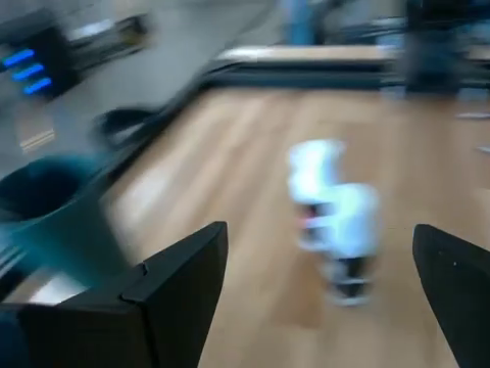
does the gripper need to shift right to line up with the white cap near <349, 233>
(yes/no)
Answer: Yes
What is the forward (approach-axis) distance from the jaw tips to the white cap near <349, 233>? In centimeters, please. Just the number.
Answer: 8.3
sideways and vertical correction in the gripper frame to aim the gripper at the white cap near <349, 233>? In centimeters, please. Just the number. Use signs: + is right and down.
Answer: (2.5, 4.0)
